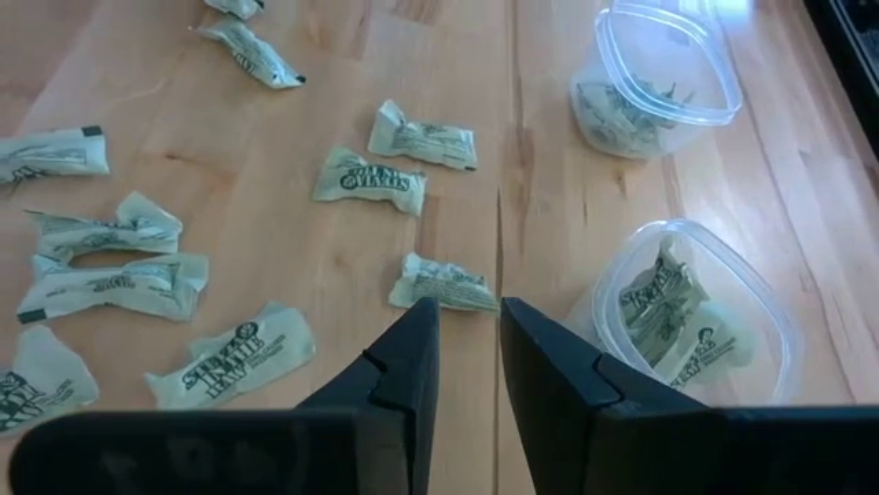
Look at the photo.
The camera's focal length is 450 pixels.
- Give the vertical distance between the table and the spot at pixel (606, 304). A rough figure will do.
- Approx. 51 mm
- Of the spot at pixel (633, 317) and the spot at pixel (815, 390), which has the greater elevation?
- The spot at pixel (633, 317)
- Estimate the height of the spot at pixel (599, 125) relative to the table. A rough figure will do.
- Approx. 17 mm
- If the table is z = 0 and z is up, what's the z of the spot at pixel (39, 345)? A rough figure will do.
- Approx. 23 mm
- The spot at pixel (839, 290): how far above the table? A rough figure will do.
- Approx. 0 mm
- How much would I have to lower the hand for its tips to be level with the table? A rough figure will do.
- Approx. 94 mm
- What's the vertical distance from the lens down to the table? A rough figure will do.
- Approx. 193 mm
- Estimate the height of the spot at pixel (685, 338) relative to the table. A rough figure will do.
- Approx. 38 mm
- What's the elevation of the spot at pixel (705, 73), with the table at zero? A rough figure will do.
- Approx. 49 mm
